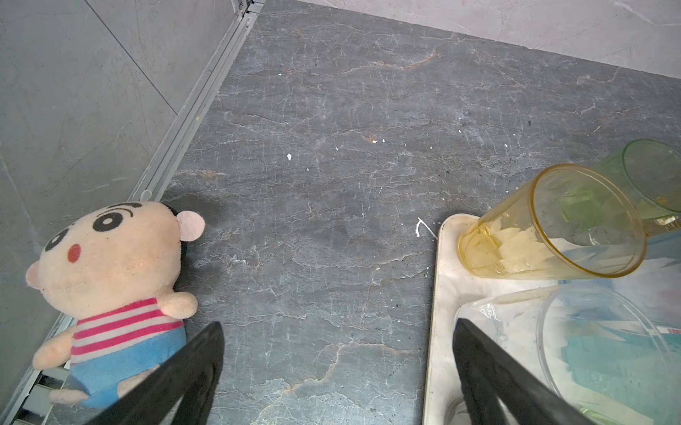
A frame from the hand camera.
which one closer to gripper, the plush toy or the tall amber tumbler @ (x=528, y=242)?
A) the tall amber tumbler
B) the plush toy

A

